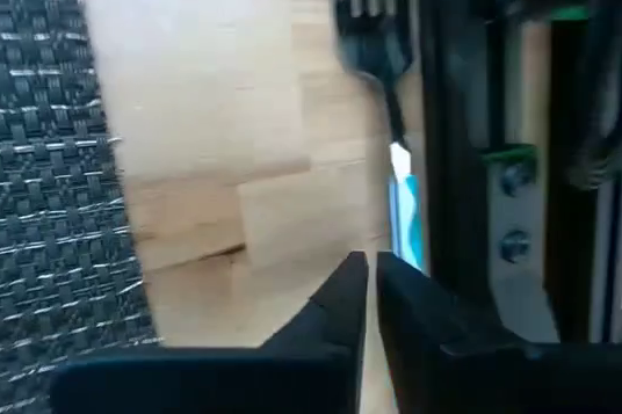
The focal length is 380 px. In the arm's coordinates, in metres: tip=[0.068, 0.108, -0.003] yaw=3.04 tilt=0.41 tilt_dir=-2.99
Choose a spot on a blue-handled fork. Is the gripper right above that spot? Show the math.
Blue-handled fork: pixel (396, 173)
Spot straight below the gripper: (367, 259)
Error right in the picture ≈ 0.009 m
Error up in the picture ≈ 0.026 m
Picture right, in the arm's axes = (cos(yaw), sin(yaw)) = (cos(3.04), sin(3.04)) = (-0.995, 0.101)
Picture up, in the arm's axes = (-sin(yaw), cos(yaw)) = (-0.101, -0.995)
Move = error right × picture right + error up × picture up = 0.009 × (-0.995, 0.101) + 0.026 × (-0.101, -0.995) = (-0.012, -0.025) m
Goal = tip + move = (0.068, 0.108) + (-0.012, -0.025) = (0.056, 0.083) m
Length of the move = √((-0.012)² + (-0.025)²) = 0.028 m
Lined up (within 0.02 m)? 0.028 ≥ 0.02, so no
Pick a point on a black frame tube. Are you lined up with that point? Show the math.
Black frame tube: pixel (463, 137)
Spot straight below the gripper: (367, 259)
Error right in the picture ≈ 0.020 m
Error up in the picture ≈ 0.038 m
Picture right, in the arm's axes = (cos(yaw), sin(yaw)) = (cos(3.04), sin(3.04)) = (-0.995, 0.101)
Picture up, in the arm's axes = (-sin(yaw), cos(yaw)) = (-0.101, -0.995)
Move = error right × picture right + error up × picture up = 0.020 × (-0.995, 0.101) + 0.038 × (-0.101, -0.995) = (-0.024, -0.036) m
Goal = tip + move = (0.068, 0.108) + (-0.024, -0.036) = (0.044, 0.072) m
Length of the move = √((-0.024)² + (-0.036)²) = 0.043 m
Lined up (within 0.02 m)? 0.043 ≥ 0.02, so no
